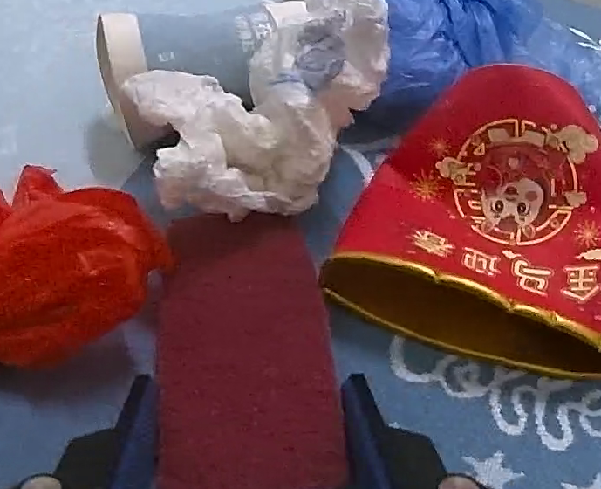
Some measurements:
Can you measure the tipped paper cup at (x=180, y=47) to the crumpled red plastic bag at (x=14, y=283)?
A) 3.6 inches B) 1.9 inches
A) 3.6 inches
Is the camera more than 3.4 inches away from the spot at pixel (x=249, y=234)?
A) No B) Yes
B) Yes
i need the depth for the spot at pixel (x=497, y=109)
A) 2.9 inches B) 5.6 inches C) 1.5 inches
B) 5.6 inches
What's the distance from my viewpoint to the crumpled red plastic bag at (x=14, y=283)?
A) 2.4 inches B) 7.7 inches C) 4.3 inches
C) 4.3 inches
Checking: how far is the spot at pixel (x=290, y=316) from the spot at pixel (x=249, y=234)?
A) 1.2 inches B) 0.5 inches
A) 1.2 inches
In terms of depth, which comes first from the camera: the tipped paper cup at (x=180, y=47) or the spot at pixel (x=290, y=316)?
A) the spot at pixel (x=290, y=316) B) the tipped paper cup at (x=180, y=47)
A) the spot at pixel (x=290, y=316)
